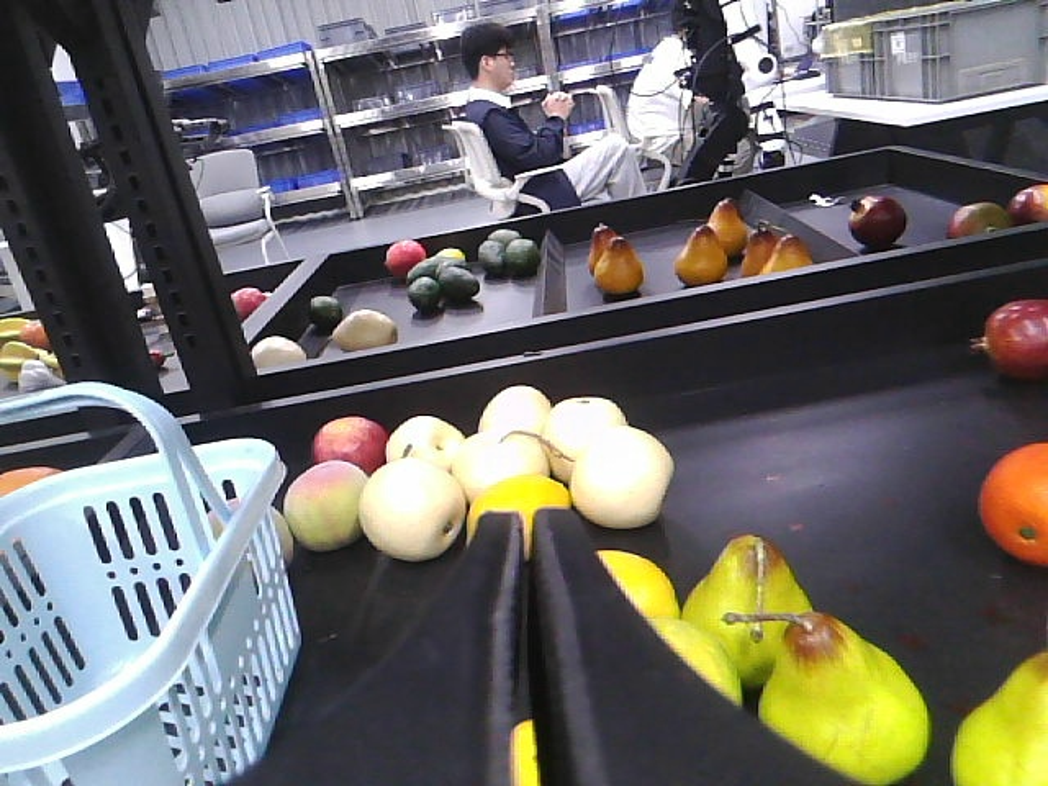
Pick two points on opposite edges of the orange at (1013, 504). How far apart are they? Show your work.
True size ≈ 6.6 cm
Edge pixels: (1013, 451), (1013, 555)
Apparent size = 555 − 451 = 104 px
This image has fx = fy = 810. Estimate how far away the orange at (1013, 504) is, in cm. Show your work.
Distance = focal length × true size ÷ apparent size = 810 × 6.6 ÷ 104 = 51.4 cm
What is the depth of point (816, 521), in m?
0.613
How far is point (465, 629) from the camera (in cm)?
8.3
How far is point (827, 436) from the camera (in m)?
0.731
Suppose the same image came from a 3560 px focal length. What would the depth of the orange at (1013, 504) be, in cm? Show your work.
Distance = focal length × true size ÷ apparent size = 3560 × 6.6 ÷ 104 = 225.9 cm
